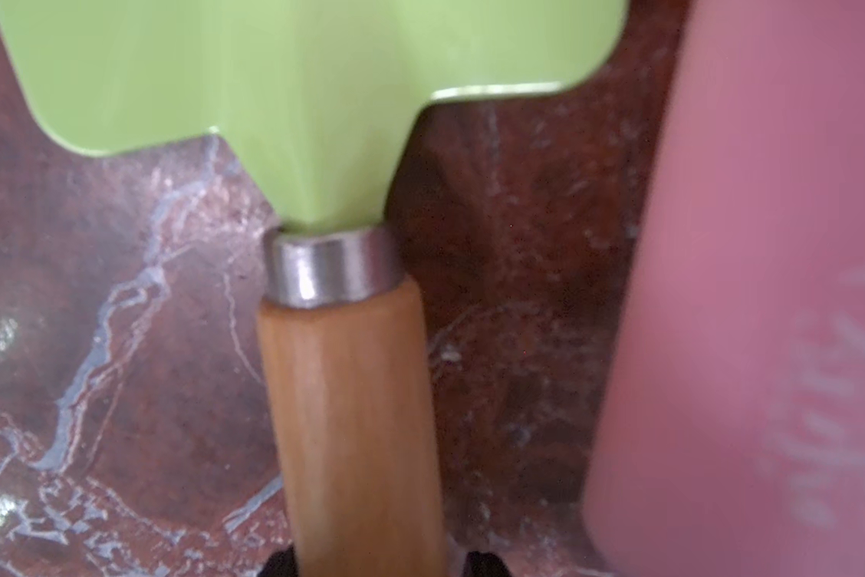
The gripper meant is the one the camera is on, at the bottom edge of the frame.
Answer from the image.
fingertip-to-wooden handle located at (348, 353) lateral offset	Left by 0.004 meters
